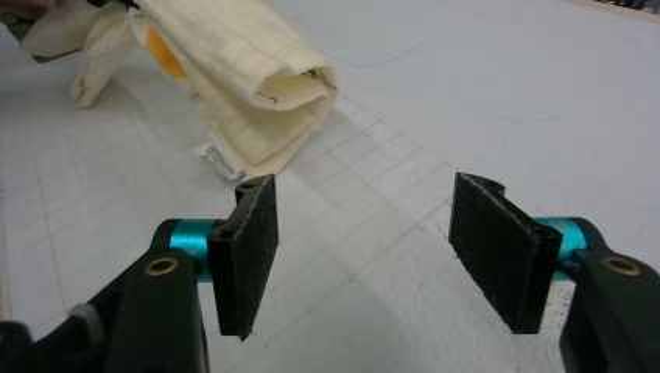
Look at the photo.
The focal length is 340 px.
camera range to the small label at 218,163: 21.4 cm
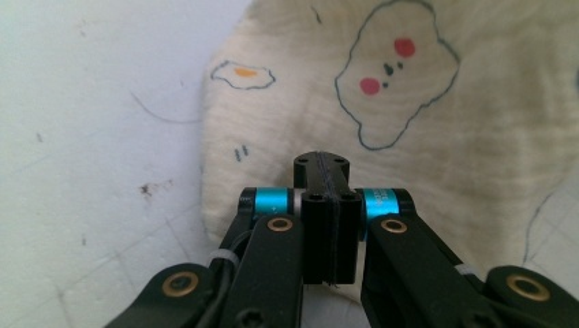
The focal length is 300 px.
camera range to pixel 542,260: 10.9 cm
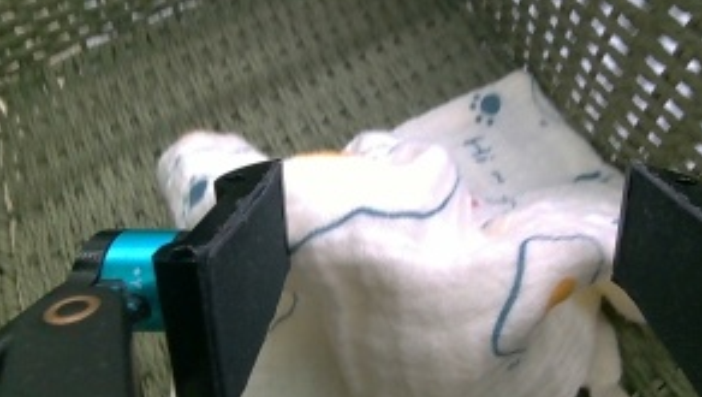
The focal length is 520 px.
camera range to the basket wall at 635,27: 16.3 cm
